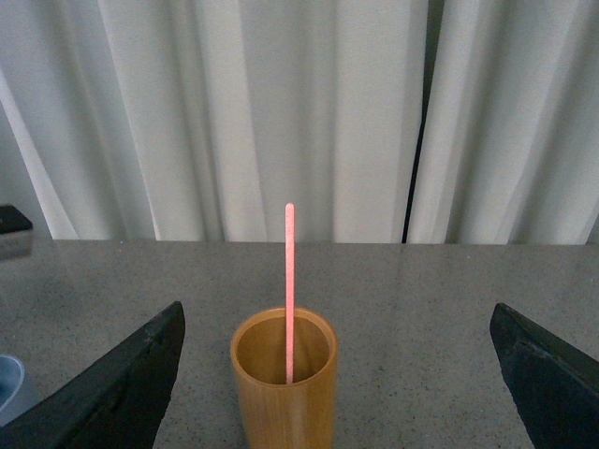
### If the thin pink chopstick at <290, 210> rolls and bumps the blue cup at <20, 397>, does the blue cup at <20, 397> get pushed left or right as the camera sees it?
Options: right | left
left

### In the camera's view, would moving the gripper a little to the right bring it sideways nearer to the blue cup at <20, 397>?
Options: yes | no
no

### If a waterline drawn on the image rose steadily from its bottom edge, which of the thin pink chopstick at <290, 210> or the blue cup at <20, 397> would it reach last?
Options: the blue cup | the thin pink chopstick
the thin pink chopstick

